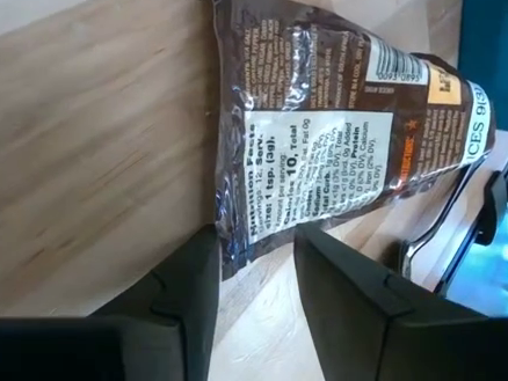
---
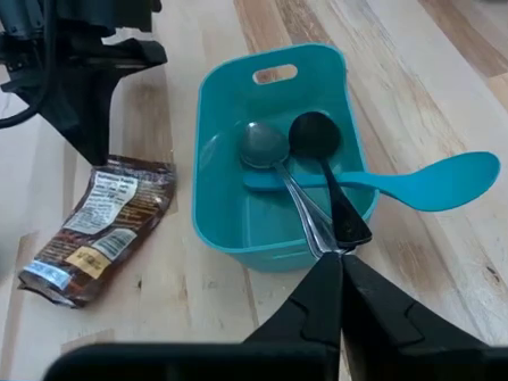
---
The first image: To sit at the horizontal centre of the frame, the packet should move left.
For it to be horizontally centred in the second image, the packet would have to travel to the right.
